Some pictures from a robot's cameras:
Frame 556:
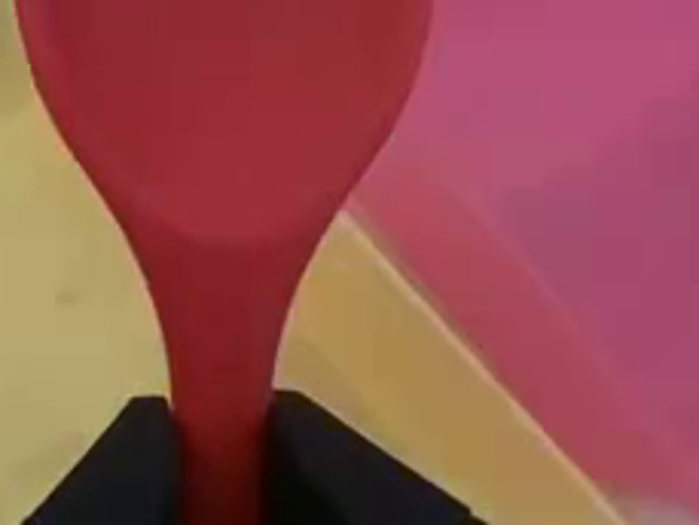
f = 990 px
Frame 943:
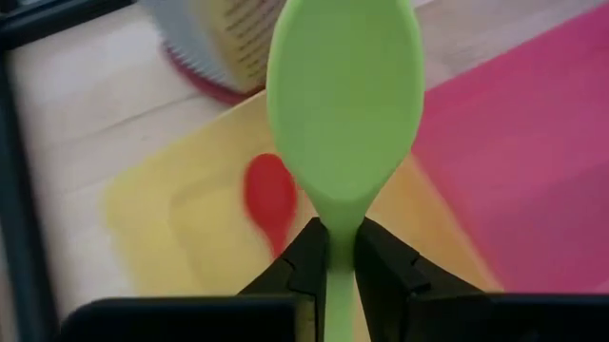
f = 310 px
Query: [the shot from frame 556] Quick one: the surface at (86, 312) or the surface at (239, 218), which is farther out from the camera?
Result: The surface at (86, 312)
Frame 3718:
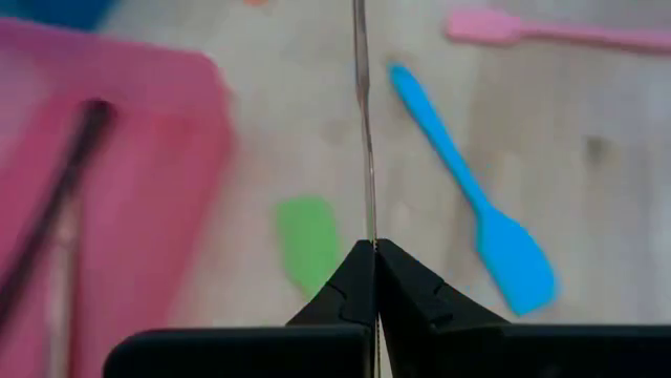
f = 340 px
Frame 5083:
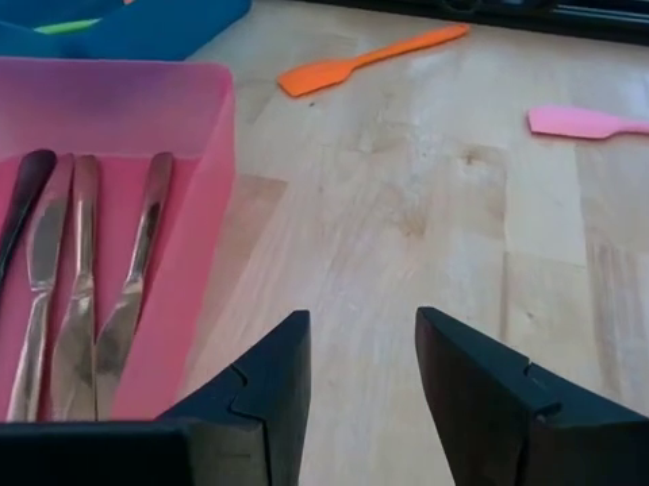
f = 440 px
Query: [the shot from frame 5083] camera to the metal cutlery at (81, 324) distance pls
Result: 220 millimetres
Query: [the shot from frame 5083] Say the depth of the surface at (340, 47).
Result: 417 millimetres
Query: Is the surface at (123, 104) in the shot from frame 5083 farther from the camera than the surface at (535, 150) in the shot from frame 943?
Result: Yes
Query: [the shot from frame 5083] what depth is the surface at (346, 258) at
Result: 253 millimetres
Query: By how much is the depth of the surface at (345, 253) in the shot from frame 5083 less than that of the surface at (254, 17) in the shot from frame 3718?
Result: 53 millimetres
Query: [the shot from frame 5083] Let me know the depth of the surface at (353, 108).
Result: 351 millimetres
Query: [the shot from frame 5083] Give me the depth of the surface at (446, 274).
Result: 246 millimetres
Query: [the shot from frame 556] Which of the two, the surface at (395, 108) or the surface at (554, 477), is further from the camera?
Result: The surface at (554, 477)
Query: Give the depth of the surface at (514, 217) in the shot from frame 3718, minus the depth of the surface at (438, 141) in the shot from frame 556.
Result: -47 millimetres
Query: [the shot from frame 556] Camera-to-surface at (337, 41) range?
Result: 95 millimetres
